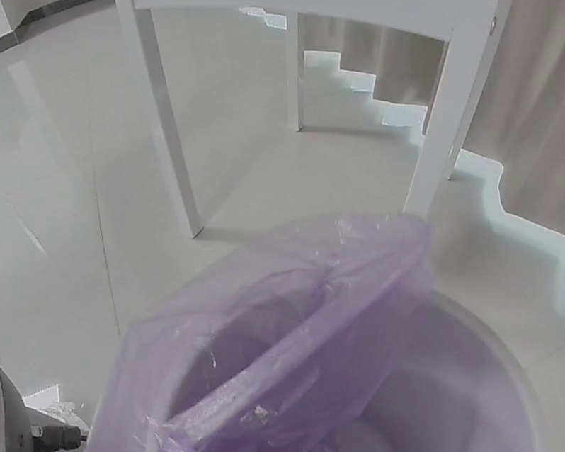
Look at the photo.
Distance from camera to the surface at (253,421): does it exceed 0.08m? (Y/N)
Y
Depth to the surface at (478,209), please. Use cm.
around 67.3cm
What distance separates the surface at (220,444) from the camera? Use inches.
around 6.1in
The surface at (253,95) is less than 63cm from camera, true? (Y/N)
N
